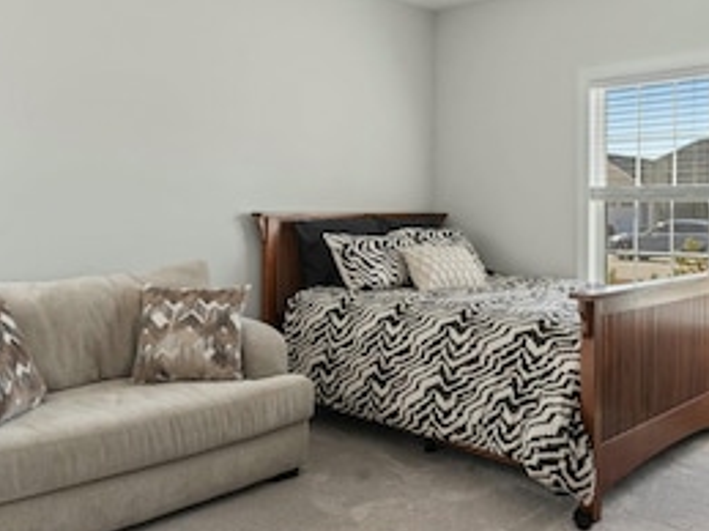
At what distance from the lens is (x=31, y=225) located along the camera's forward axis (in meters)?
3.52

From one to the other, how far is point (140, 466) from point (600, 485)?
1.67 meters

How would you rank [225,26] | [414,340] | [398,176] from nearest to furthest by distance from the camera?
[414,340] → [225,26] → [398,176]

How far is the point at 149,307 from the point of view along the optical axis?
330cm

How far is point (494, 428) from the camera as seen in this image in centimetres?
308

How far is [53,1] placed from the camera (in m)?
3.52

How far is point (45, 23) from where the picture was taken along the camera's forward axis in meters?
3.50

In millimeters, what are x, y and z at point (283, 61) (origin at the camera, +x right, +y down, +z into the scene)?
(-409, -1217, 4435)

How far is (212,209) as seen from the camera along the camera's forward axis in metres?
4.18

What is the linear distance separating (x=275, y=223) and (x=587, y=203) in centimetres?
188

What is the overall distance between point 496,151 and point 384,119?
79 cm

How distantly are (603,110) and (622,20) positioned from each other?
537mm

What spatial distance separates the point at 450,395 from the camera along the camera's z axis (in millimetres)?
3276

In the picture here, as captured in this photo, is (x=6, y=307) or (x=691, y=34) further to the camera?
(x=691, y=34)

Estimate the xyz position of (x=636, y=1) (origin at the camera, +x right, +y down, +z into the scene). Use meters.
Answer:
(1.62, -1.52, 4.13)

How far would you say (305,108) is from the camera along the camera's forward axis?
4.56m

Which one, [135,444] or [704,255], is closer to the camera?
[135,444]

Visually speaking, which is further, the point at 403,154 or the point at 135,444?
the point at 403,154

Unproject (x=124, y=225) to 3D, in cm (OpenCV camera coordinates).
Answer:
(-113, -21, 383)

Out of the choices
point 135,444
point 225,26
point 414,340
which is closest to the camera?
point 135,444

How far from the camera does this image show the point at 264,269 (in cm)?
436

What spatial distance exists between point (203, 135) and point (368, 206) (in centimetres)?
129

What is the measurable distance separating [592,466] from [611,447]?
180 mm
